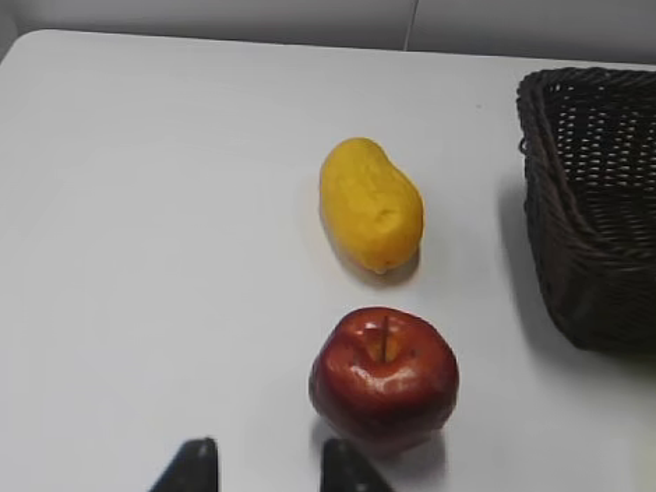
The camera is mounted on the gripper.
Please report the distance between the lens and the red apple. 320 mm
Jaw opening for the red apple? 67 mm
